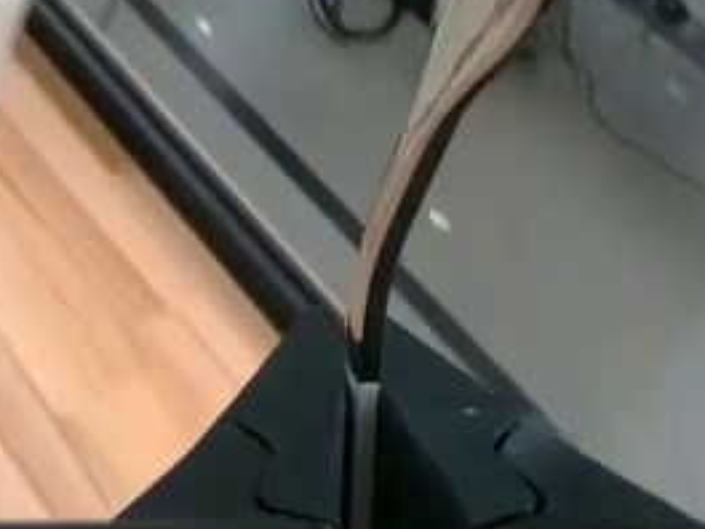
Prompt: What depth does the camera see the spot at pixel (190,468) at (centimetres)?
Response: About 6.6 centimetres

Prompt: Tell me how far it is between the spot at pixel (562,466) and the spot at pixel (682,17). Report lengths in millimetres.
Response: About 2753 millimetres

